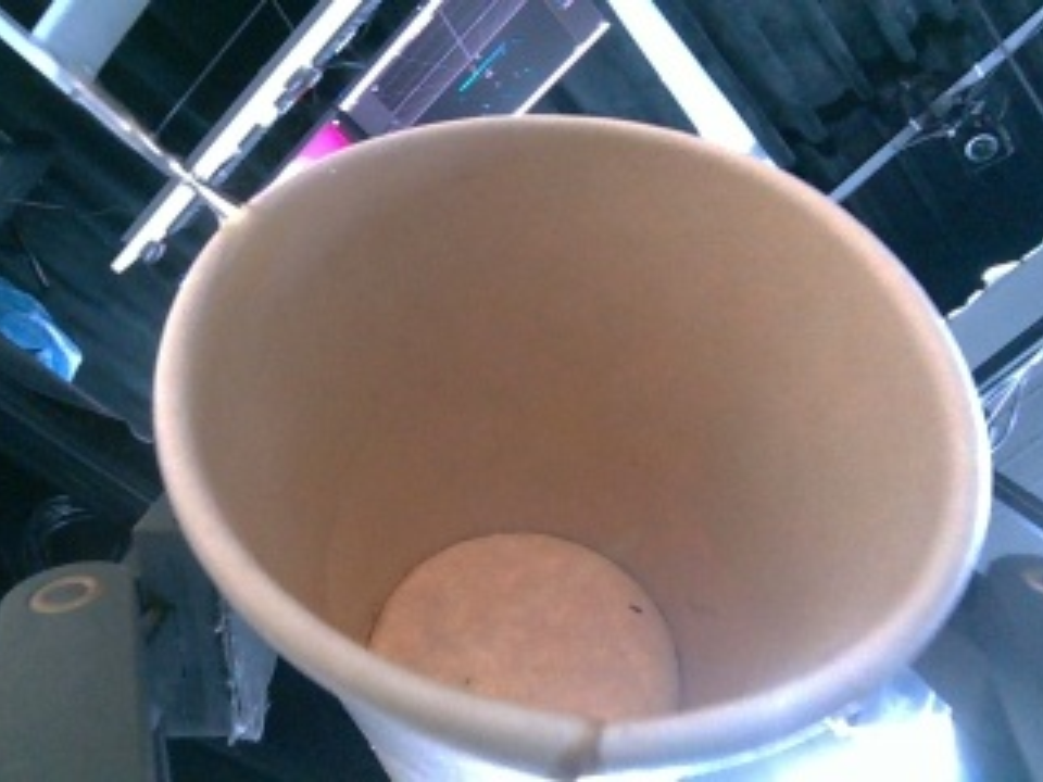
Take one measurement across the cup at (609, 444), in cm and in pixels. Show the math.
Real size ~ 7.1 cm
Edges: (162, 456), (986, 434)
Apparent size = sqrt((986 - 162)**2 + (456 - 434)**2) = 824 px
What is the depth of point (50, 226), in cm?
194.1
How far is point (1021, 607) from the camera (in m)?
0.063
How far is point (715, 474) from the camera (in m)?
0.105
